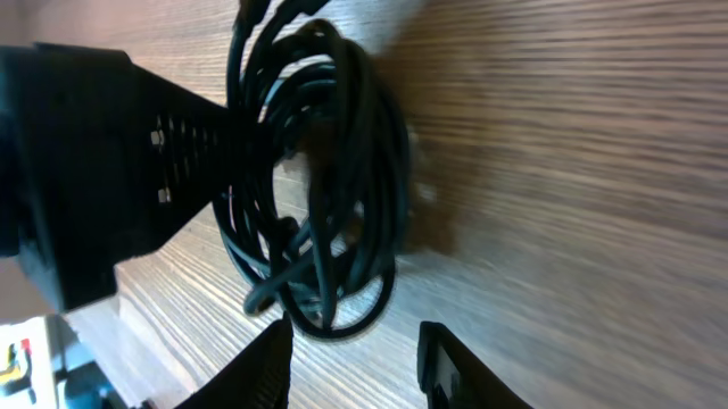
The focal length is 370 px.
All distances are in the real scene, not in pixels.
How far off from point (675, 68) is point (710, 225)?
1.75 inches

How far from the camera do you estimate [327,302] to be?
126 mm

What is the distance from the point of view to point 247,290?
25.6 centimetres

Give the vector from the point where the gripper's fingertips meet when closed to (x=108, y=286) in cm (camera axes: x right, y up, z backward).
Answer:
(-6.7, 1.3, -0.3)

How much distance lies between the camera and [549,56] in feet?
0.393

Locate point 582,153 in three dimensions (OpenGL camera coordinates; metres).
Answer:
(0.071, 0.016, -0.118)

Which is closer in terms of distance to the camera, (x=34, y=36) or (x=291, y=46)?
(x=291, y=46)

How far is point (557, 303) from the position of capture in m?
0.129

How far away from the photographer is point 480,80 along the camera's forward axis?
135 millimetres

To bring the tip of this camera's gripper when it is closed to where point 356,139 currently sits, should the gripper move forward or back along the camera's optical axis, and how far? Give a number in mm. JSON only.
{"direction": "forward", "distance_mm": 24}

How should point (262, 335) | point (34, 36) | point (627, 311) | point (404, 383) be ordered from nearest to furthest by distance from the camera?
point (262, 335)
point (627, 311)
point (404, 383)
point (34, 36)

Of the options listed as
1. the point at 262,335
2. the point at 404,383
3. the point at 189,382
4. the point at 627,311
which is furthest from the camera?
the point at 189,382

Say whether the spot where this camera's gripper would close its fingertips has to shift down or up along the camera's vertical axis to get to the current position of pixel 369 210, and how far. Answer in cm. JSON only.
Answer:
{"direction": "up", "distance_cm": 3.2}

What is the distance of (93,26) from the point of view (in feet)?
1.235

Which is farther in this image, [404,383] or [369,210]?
[404,383]

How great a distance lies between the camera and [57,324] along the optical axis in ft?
5.451

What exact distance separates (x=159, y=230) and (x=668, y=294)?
0.161 metres

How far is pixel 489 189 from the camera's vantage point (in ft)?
0.455

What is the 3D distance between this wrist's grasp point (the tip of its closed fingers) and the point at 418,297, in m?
0.076

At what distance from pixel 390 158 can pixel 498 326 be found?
78 millimetres

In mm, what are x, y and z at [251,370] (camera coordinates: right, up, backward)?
(-19, -30, -66)

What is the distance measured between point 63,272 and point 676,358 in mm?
171

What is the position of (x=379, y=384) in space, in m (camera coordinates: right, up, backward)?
(0.010, -0.093, -0.189)

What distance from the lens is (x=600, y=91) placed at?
112 mm

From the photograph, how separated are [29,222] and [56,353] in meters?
2.224

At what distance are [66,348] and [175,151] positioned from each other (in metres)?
2.210

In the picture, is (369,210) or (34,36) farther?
(34,36)
